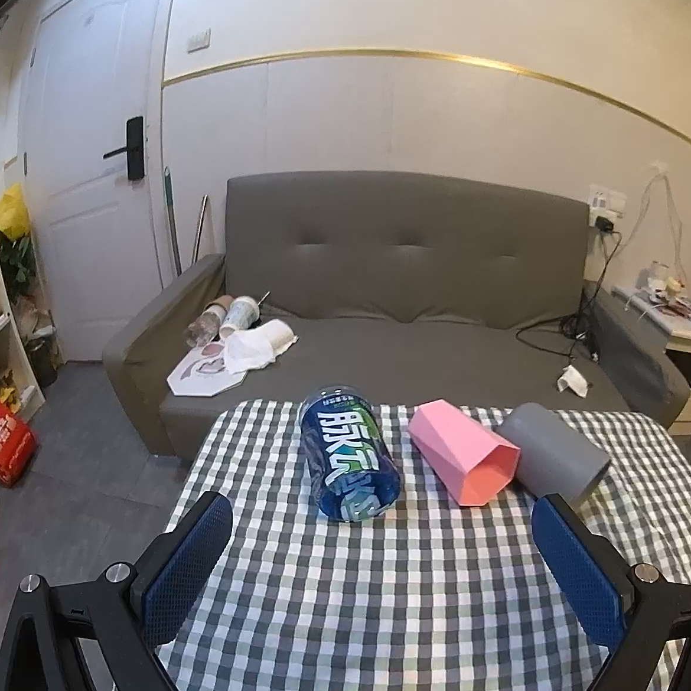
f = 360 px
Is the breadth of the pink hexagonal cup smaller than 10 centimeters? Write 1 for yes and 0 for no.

1

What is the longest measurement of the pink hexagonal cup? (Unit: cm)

~10.3 centimeters

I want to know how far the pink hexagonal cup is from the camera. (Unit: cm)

~27.1 centimeters

